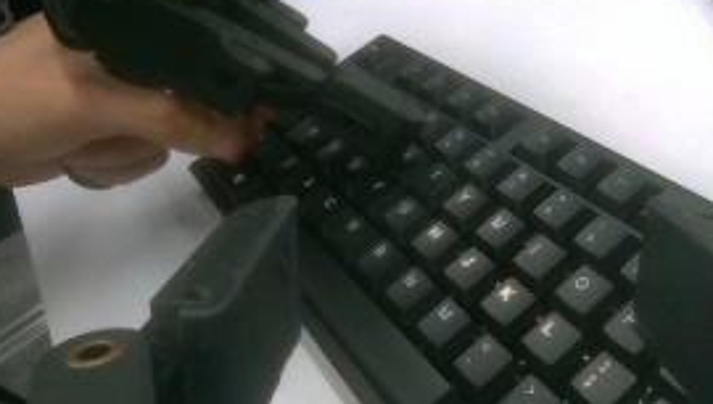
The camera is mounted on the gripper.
i need the depth for the keys @ (x=508, y=297)
Report lengths in cm.
Roughly 17.9 cm.

i need the depth for point (x=503, y=14)
Report lengths in cm.
Roughly 33.2 cm.

i need the depth for point (x=516, y=273)
Report lengths in cm.
Roughly 18.7 cm.

i need the depth for point (x=275, y=307)
Report lengths in cm.
Roughly 8.5 cm.

i need the depth for point (x=40, y=241)
Report lengths in cm.
Roughly 31.9 cm.

i need the depth for point (x=93, y=252)
Report lengths in cm.
Roughly 30.0 cm.

